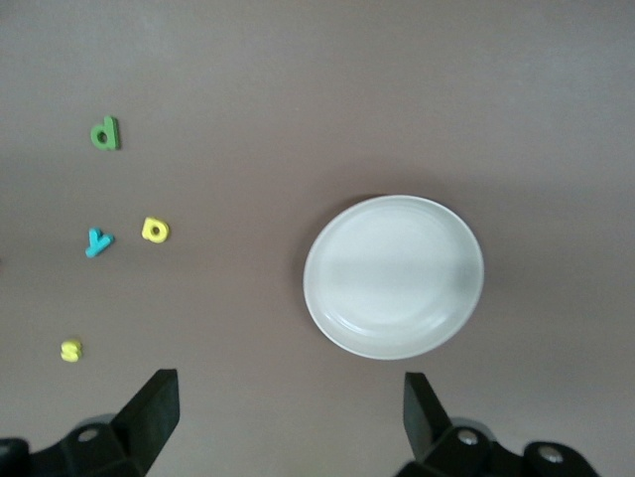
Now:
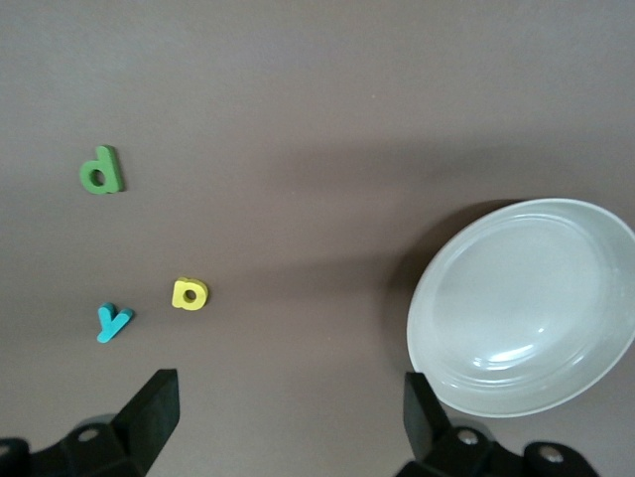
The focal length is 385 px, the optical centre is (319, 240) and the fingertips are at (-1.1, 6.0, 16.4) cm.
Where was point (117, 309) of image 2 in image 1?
[103, 233]
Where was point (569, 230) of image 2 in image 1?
[430, 221]
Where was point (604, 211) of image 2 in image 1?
[453, 214]
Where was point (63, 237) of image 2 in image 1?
[72, 175]
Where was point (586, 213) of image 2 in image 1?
[441, 212]
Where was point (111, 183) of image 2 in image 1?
[111, 142]
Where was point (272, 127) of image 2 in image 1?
[227, 121]
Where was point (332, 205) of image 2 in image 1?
[263, 180]
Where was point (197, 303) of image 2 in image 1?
[160, 237]
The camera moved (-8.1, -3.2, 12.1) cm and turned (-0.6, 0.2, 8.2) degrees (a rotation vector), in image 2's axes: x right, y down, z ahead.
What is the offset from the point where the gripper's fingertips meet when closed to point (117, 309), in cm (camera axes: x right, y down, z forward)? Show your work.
Same point in image 1: (103, 233)
Lens distortion: small
With the camera's turn undone = (103, 233) rotated by (0.6, -0.2, -8.2) degrees = (102, 260)
Parallax in y = 260 - 309 = -49 px
Pixels from centre = 260 - 240 = 20 px
Depth = (focal length * move down - pixels from centre * move ahead) / parallax = (385 * (-3.2) - 20 * 12.1) / (-49) = (-1232 - 242) / (-49) = -1474 / (-49) = 30.1 cm
Right of the camera ~ -16.0 cm
Down from the camera ~ 5.5 cm
From the fingertips = (right, down, depth) - fingertips = (-16.0, 5.5, 30.1) - (-1.1, 6.0, 16.4) = (-14.9, -0.5, 13.7) cm
Between the fingers? no
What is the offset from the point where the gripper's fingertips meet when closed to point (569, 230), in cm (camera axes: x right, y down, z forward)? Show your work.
Same point in image 1: (430, 221)
Lens distortion: small
With the camera's turn undone = (430, 221) rotated by (0.6, -0.2, -8.2) degrees = (425, 201)
Parallax in x = 425 - 569 = -144 px
Pixels from centre = 425 - 319 = 106 px
Depth = (focal length * move right - pixels from centre * move ahead) / parallax = (385 * (-8.1) - 106 * 12.1) / (-144) = (-3118.5 - 1282.6) / (-144) = -4401.1 / (-144) = 30.6 cm
Right of the camera = (x - centre x) * depth / focal length = (569 - 319) * 30.6 / 385 = 19.9 cm
Down from the camera = (y - centre y) * depth / focal length = (230 - 240) * 30.6 / 385 = -0.8 cm
From the fingertips = (right, down, depth) - fingertips = (19.9, -0.8, 30.6) - (-1.1, 6.0, 16.4) = (21.0, -6.8, 14.2) cm
Between the fingers? no
